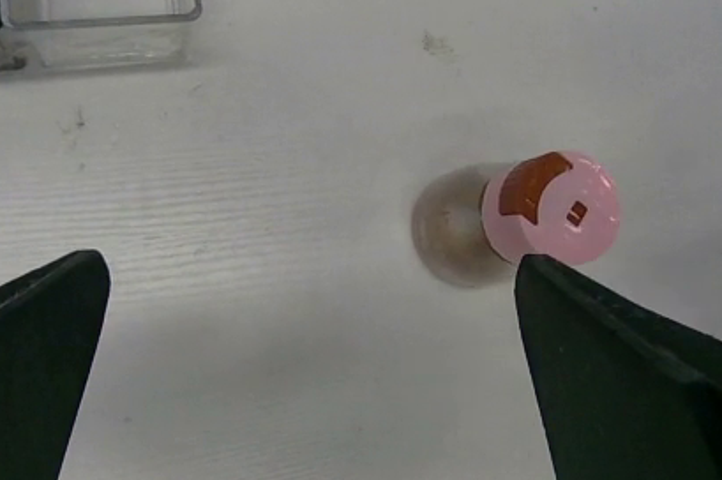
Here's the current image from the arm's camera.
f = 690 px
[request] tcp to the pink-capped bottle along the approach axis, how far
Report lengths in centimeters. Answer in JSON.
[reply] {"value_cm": 8.8}
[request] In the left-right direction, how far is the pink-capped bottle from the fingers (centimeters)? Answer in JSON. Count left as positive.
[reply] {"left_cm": -7.4}
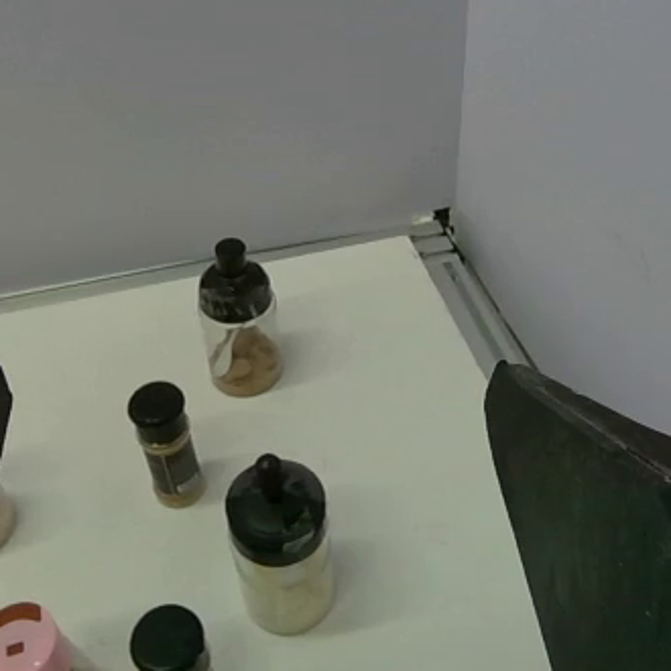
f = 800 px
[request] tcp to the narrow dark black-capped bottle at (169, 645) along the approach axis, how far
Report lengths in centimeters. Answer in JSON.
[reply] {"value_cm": 4.4}
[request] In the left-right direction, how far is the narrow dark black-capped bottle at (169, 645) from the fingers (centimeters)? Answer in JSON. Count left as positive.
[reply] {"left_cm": 3.8}
